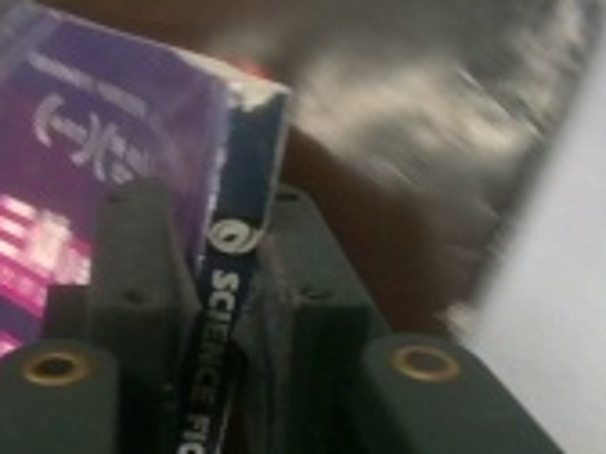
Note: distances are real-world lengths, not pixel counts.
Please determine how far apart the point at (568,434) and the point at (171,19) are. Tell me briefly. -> Just about 13.6 cm.
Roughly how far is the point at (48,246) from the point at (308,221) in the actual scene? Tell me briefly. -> About 12.3 cm apart.
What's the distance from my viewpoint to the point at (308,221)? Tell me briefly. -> Roughly 9.5 cm.
